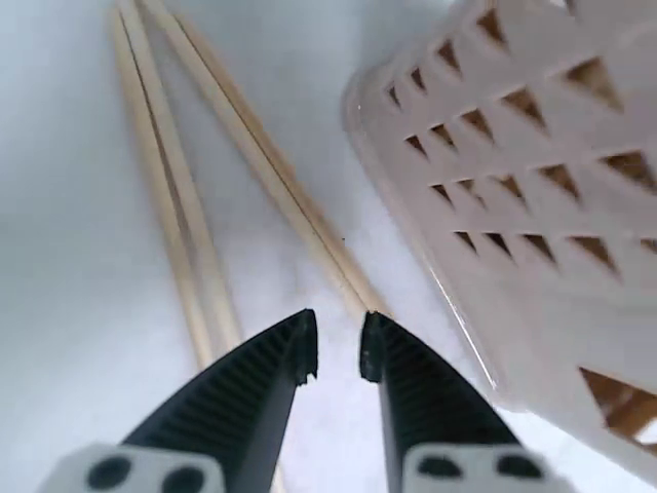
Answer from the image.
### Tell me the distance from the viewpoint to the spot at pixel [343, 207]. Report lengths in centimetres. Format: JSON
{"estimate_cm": 16.6}

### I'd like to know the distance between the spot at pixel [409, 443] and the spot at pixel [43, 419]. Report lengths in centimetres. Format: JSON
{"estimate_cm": 12.1}

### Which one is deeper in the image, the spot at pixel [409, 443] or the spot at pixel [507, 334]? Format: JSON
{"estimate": "spot at pixel [507, 334]"}

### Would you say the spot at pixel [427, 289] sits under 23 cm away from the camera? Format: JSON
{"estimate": true}

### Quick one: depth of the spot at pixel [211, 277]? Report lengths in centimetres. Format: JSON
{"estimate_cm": 15.5}

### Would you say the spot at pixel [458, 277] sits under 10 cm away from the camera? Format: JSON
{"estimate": false}

